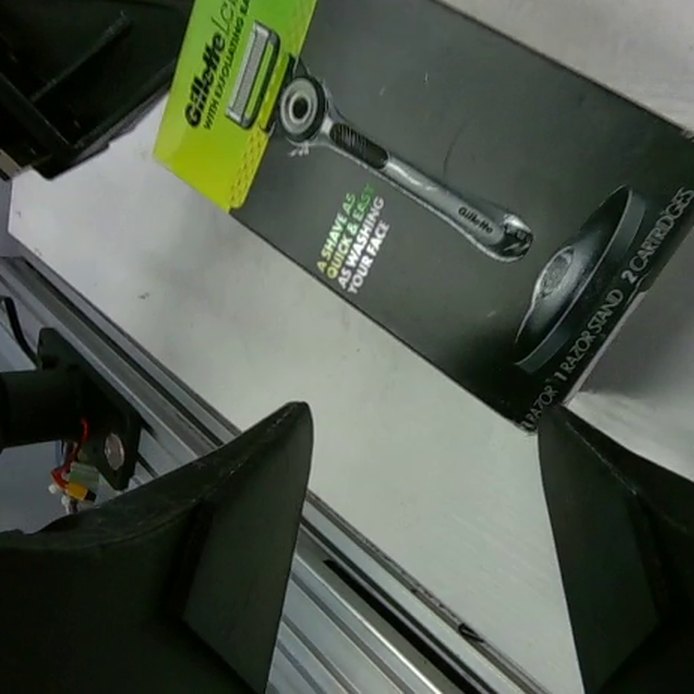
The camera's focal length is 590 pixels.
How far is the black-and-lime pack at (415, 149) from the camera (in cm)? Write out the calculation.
Actual size ≈ 9.3 cm
Opposite edges: (325, 285), (494, 32)
Size in pixels = √((494 - 325)² + (285 - 32)²) = 304 px
Distance = focal length · actual size / size in pixels = 590 · 9.3 / 304 = 18.0 cm
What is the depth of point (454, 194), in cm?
17.1
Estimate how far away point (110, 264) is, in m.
0.479
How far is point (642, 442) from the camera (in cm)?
21.0
